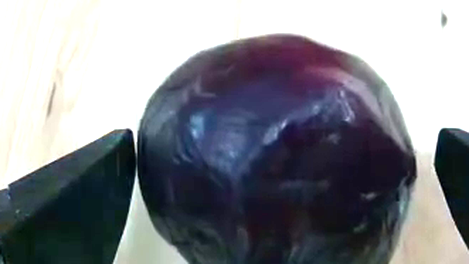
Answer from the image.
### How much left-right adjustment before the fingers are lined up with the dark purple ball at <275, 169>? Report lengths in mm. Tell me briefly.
Estimate: 4 mm to the left.

